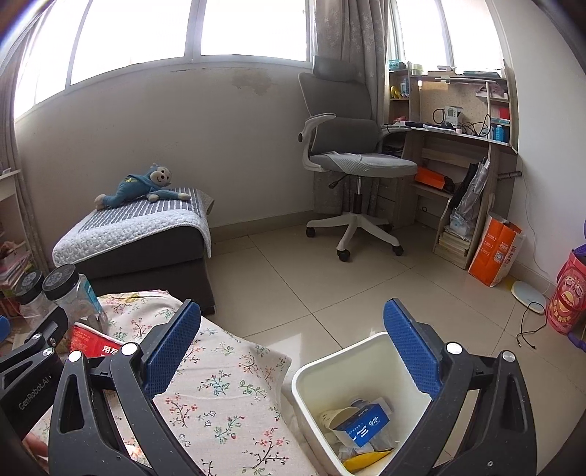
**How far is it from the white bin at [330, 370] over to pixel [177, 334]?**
32.1cm

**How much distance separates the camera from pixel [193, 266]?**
63.9cm

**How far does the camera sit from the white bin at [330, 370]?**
32.7cm

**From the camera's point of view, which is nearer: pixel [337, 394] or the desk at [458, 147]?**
pixel [337, 394]

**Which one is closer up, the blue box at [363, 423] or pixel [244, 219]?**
the blue box at [363, 423]

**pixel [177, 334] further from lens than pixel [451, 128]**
no

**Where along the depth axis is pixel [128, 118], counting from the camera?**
79.7cm

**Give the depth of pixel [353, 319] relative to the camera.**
74.5cm

